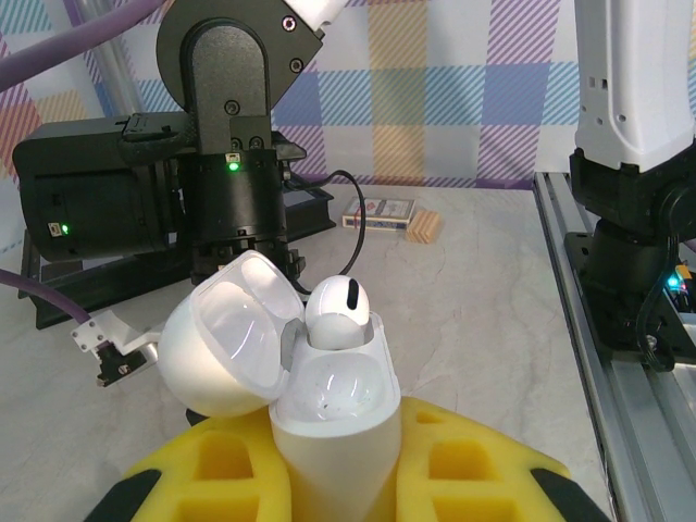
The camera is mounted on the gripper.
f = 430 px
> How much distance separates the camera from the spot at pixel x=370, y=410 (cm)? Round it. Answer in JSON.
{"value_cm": 6}
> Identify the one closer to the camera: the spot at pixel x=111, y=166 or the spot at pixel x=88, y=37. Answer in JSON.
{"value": "spot at pixel x=88, y=37"}
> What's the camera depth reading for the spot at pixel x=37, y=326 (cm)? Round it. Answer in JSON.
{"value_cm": 43}
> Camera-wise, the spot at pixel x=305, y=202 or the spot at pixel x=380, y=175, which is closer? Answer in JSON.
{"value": "spot at pixel x=305, y=202"}
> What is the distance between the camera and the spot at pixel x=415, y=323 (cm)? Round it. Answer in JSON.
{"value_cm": 40}
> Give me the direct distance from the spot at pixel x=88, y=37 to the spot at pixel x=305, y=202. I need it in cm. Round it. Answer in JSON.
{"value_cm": 40}
